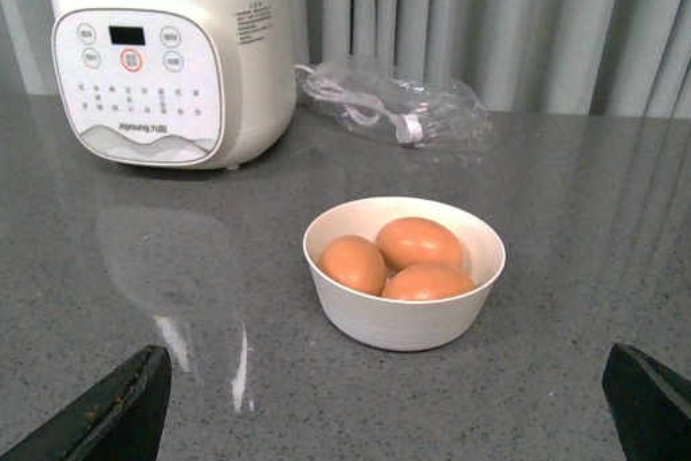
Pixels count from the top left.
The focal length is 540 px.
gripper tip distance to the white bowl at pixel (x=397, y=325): 0.184 m
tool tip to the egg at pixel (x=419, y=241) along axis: 0.211 m
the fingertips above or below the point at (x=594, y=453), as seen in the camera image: above
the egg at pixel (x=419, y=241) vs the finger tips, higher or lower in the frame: higher
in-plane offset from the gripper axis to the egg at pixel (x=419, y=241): right 0.044 m, down 0.097 m
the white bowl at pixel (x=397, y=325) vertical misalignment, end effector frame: down 0.110 m
